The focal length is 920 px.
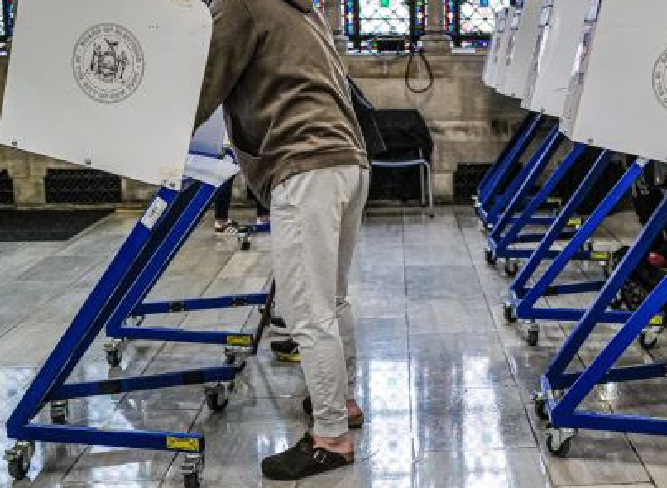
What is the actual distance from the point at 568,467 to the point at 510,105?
15.1ft

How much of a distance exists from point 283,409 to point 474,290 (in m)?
1.65

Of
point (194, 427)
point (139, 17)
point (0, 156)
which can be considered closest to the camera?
point (139, 17)

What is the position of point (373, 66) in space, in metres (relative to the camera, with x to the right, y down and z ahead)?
(0.30, -1.32, 6.85)

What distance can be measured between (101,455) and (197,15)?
1335mm

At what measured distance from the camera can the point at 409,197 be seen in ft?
22.5

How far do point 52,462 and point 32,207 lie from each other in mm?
4660

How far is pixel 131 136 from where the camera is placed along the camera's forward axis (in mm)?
2408

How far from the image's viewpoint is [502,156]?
20.5 ft

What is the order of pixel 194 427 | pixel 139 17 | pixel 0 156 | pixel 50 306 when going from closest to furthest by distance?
pixel 139 17 → pixel 194 427 → pixel 50 306 → pixel 0 156

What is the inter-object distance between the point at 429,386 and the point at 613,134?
3.93ft

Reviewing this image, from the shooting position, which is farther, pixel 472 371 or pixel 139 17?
pixel 472 371

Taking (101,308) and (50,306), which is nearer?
(101,308)

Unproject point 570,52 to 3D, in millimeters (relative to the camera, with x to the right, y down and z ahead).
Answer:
(1154, -936, 4417)

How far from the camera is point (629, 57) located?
2.43 m

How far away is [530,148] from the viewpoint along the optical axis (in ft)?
22.6

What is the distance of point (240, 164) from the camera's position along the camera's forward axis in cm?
269

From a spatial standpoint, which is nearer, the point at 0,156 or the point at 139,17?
the point at 139,17

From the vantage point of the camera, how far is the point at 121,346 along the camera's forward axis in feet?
11.9

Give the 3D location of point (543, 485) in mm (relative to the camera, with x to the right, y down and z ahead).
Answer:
(572, 657, 2500)

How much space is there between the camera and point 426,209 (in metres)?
6.71

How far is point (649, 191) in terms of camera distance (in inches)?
176

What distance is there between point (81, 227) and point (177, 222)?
335cm
